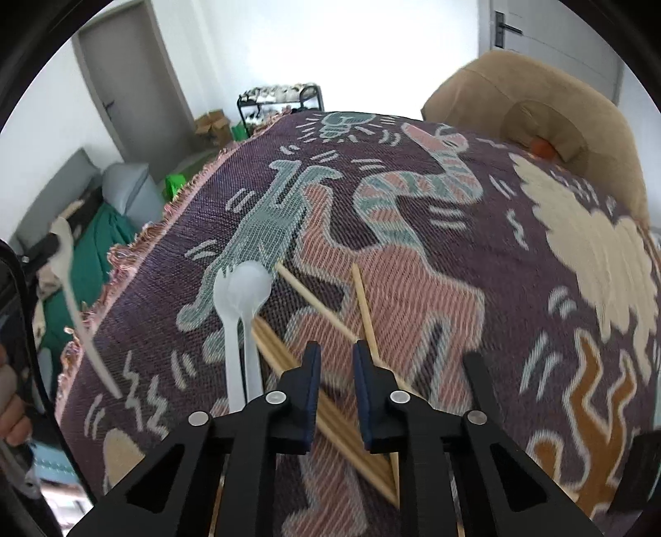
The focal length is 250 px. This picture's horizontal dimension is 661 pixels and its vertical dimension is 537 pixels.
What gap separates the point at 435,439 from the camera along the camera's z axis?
0.060 m

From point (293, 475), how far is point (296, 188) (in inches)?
8.99

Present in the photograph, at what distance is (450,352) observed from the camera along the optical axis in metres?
0.132

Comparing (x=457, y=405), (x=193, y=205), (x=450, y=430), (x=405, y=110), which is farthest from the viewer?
(x=405, y=110)

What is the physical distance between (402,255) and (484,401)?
0.362 ft

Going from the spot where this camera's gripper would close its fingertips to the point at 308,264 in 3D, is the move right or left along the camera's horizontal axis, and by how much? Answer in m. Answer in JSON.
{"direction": "left", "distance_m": 0.019}

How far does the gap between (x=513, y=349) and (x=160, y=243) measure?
1.051 ft

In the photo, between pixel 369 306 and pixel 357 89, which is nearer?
pixel 369 306

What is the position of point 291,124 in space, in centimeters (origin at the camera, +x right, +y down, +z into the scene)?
(-6.6, -24.6, 33.2)

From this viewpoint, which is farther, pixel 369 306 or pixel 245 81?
pixel 245 81

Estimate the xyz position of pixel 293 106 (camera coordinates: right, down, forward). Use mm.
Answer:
(-263, -1140, 1327)

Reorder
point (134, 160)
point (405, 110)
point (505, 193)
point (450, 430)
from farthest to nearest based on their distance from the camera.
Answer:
point (134, 160) > point (405, 110) > point (505, 193) > point (450, 430)

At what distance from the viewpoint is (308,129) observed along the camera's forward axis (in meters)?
0.310

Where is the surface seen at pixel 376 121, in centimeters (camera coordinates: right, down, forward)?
(6.0, -23.1, 30.5)

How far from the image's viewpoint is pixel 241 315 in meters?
0.153

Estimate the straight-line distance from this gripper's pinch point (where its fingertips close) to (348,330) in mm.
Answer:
23

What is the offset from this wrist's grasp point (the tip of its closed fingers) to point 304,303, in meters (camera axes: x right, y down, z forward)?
(-0.020, -0.024, 0.033)

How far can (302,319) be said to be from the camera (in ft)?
0.513

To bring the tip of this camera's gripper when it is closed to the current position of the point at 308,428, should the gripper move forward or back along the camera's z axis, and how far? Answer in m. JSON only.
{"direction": "back", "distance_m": 0.061}

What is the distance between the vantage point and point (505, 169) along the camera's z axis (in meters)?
0.223

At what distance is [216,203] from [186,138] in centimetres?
238.1

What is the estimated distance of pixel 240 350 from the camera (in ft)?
0.466

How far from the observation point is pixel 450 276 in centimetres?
15.9

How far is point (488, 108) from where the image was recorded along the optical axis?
1.157ft

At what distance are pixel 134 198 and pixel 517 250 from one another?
1.502m

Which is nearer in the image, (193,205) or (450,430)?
(450,430)

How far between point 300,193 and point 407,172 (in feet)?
0.349
